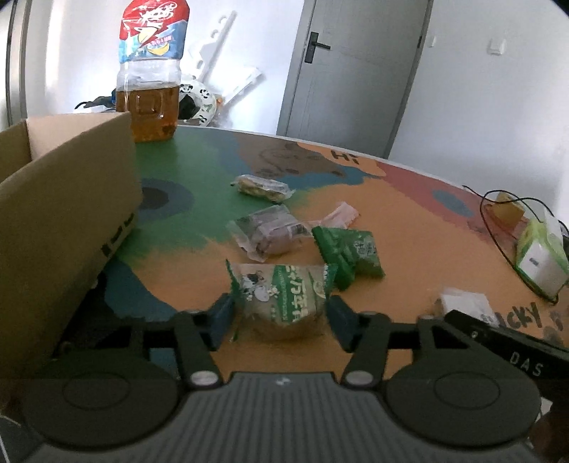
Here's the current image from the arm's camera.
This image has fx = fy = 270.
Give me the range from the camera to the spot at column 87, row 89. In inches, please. ~57.5 in
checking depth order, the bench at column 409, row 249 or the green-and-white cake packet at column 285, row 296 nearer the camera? The green-and-white cake packet
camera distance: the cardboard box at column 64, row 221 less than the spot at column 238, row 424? No
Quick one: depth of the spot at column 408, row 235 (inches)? ~11.2 in
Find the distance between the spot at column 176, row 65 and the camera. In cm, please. ~31.4 cm
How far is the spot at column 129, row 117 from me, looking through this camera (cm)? ~15.1 cm
